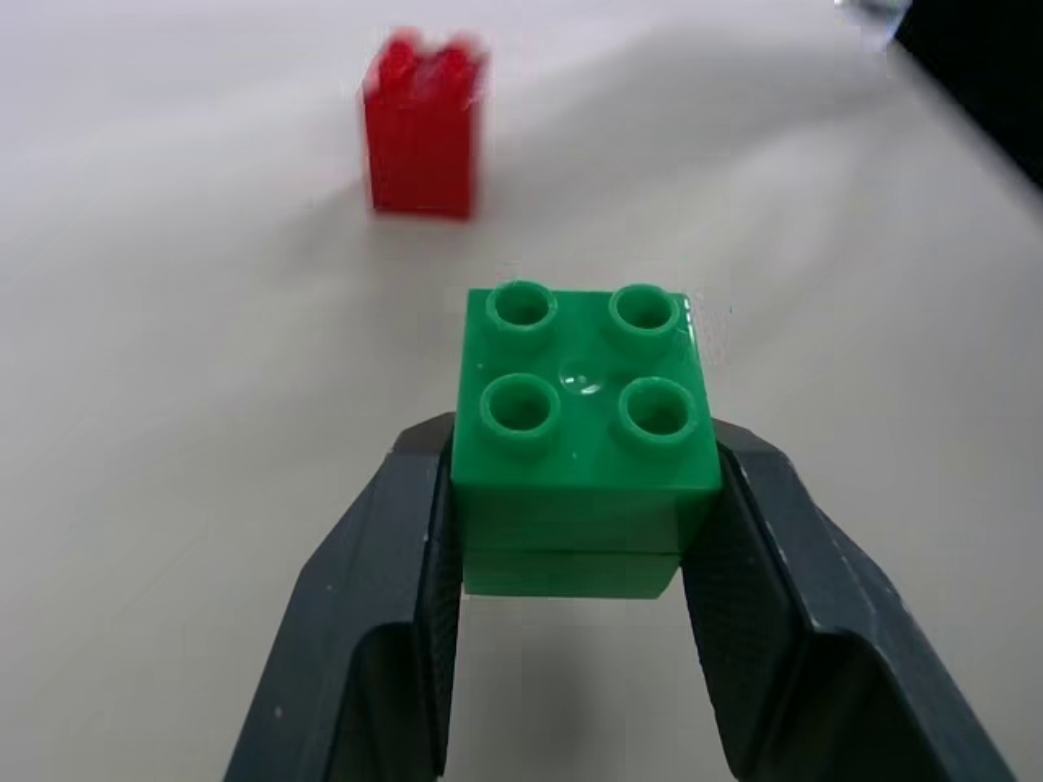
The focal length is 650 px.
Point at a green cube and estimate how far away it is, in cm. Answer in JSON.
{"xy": [584, 434], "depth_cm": 7.5}
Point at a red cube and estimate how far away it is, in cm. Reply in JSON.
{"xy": [424, 124], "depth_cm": 18.4}
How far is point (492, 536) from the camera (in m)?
0.08
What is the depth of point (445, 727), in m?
0.07
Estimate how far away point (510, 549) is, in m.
0.09
